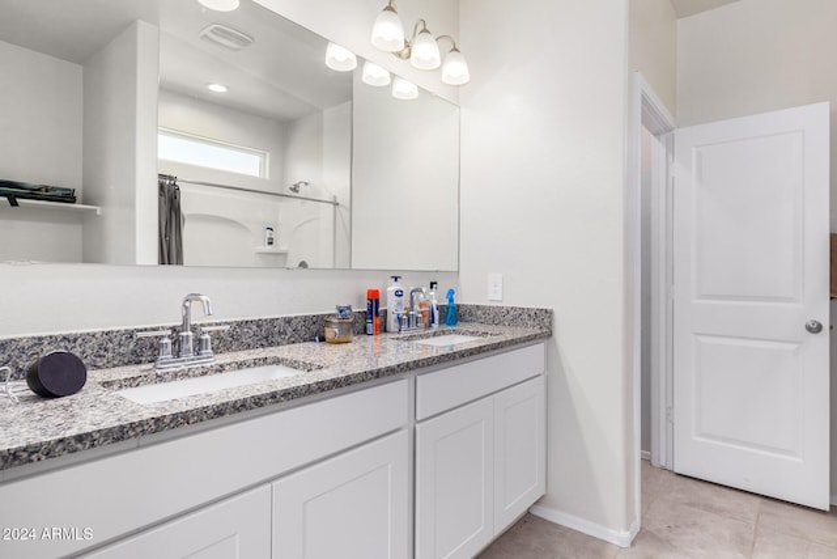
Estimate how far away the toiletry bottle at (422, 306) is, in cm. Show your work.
Opposite edges: (421, 288), (425, 329)
Actual span ≈ 19.0 cm
Span in pixels = √((425 − 421)² + (329 − 288)²) = 41 px
Focal length ≈ 460 px
Distance = focal length × actual span / span in pixels = 460 × 19.0 / 41 = 213.2 cm
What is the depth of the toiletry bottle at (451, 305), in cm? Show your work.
Opposite edges: (450, 288), (450, 327)
Actual span ≈ 18.6 cm
Span in pixels = 327 − 288 = 39 px
Distance = focal length × actual span / span in pixels = 460 × 18.6 / 39 = 219.4 cm
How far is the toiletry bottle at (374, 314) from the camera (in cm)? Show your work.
Opposite edges: (373, 288), (373, 335)
Actual span ≈ 19.2 cm
Span in pixels = 335 − 288 = 47 px
Distance = focal length × actual span / span in pixels = 460 × 19.2 / 47 = 187.9 cm
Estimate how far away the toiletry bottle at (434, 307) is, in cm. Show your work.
Opposite edges: (433, 280), (434, 327)
Actual span ≈ 22.0 cm
Span in pixels = √((434 − 433)² + (327 − 280)²) = 47 px
Distance = focal length × actual span / span in pixels = 460 × 22.0 / 47 = 215.3 cm
